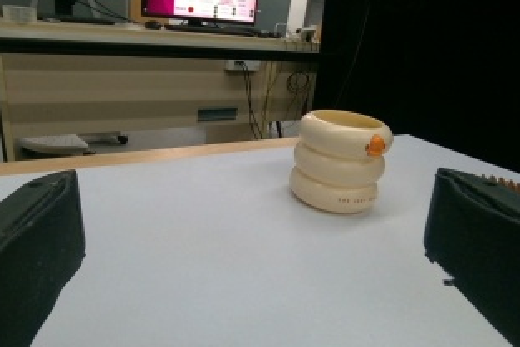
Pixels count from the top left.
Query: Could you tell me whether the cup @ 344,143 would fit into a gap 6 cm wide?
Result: no
